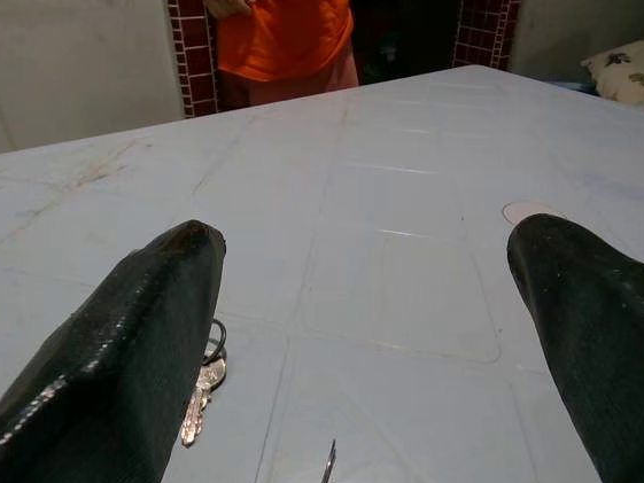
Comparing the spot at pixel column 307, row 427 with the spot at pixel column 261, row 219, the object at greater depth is the spot at pixel column 261, row 219.
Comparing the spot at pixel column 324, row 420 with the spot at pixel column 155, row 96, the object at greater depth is the spot at pixel column 155, row 96.
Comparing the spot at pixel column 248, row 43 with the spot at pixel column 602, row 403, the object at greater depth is the spot at pixel column 248, row 43.
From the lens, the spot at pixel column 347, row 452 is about 7.9 inches away.
